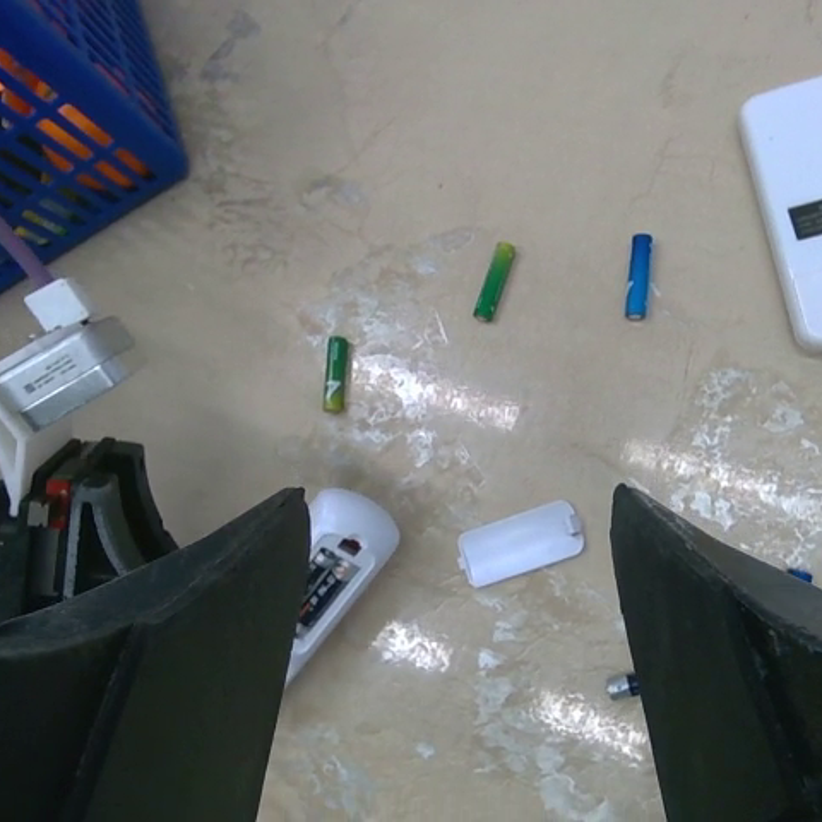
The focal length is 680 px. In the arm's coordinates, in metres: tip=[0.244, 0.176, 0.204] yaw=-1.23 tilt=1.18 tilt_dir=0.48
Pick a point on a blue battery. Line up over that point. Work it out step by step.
Blue battery: at (643, 240)
Where the gripper would land: (587, 562)
Error right in the picture: about 0.038 m
Error up in the picture: about 0.156 m
Picture right, in the arm's axes = (cos(yaw), sin(yaw)) = (cos(-1.23), sin(-1.23)) = (0.334, -0.942)
Picture up, in the arm's axes = (-sin(yaw), cos(yaw)) = (0.942, 0.334)
Move = error right * picture right + error up * picture up = 0.038 * (0.334, -0.942) + 0.156 * (0.942, 0.334) = (0.160, 0.016) m
Target = tip + move = (0.244, 0.176) + (0.160, 0.016) = (0.404, 0.192) m
Length of the move = sqrt(0.160^2 + 0.016^2) = 0.161 m
Lined up before moving (within 0.02 m)? 0.161 >= 0.02, so no
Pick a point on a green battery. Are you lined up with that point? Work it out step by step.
Green battery: at (506, 252)
Where the gripper would land: (587, 562)
Error right in the picture: about -0.032 m
Error up in the picture: about 0.161 m
Picture right, in the arm's axes = (cos(yaw), sin(yaw)) = (cos(-1.23), sin(-1.23)) = (0.334, -0.942)
Picture up, in the arm's axes = (-sin(yaw), cos(yaw)) = (0.942, 0.334)
Move = error right * picture right + error up * picture up = -0.032 * (0.334, -0.942) + 0.161 * (0.942, 0.334) = (0.141, 0.084) m
Target = tip + move = (0.244, 0.176) + (0.141, 0.084) = (0.385, 0.260) m
Length of the move = sqrt(0.141^2 + 0.084^2) = 0.164 m
Lined up (within 0.02 m)? 0.164 >= 0.02, so no
